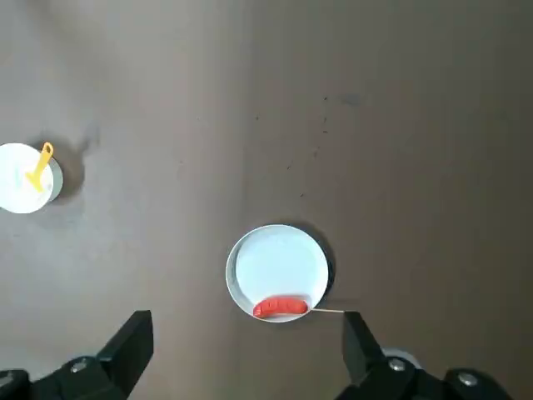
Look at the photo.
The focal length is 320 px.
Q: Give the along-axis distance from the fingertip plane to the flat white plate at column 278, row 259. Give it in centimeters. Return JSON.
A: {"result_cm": 42.4}
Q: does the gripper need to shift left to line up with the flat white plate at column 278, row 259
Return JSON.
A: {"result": false}
